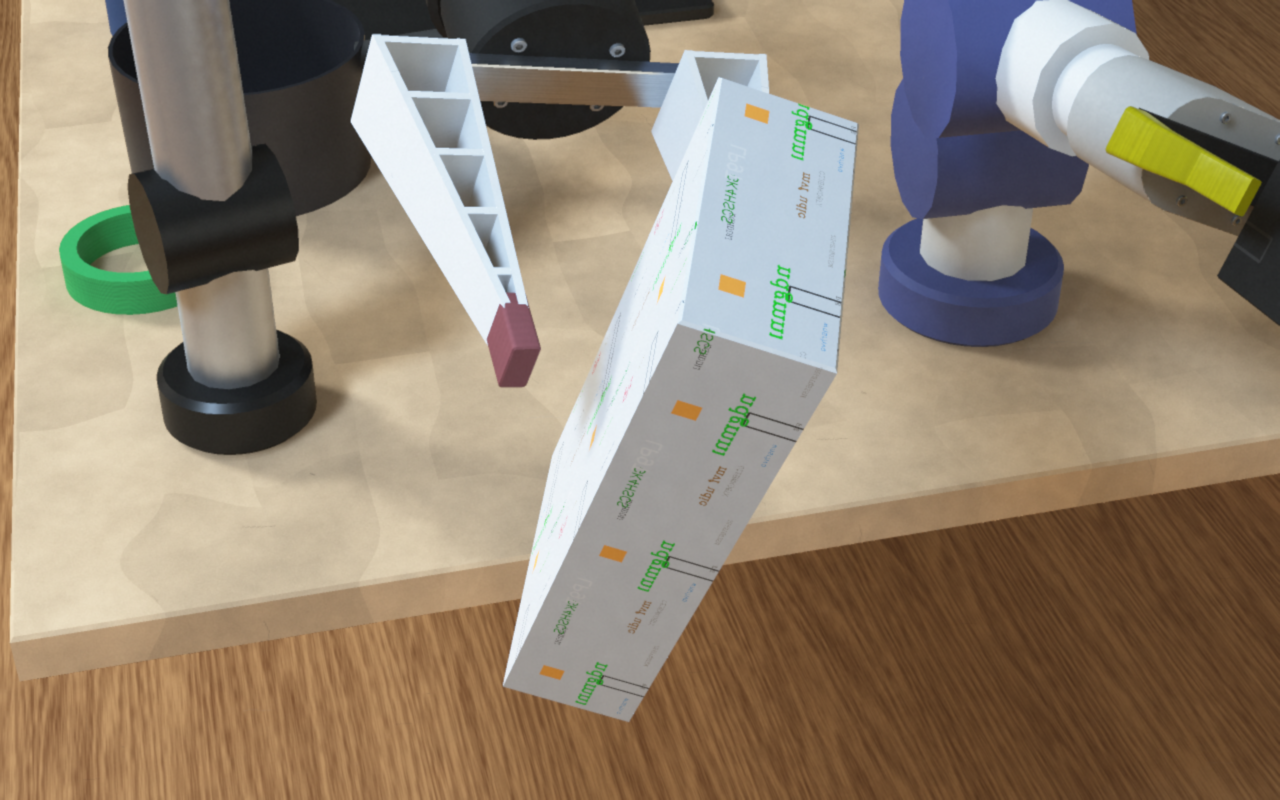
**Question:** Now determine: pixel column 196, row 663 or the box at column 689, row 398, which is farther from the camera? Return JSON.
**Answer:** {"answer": "pixel column 196, row 663"}

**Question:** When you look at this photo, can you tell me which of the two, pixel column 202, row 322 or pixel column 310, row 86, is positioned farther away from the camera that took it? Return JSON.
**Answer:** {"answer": "pixel column 310, row 86"}

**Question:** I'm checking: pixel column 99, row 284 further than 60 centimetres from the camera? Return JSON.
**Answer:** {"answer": true}

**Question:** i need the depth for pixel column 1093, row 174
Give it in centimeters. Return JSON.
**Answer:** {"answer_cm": 131.9}

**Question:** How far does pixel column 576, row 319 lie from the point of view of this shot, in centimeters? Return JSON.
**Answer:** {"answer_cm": 116.3}

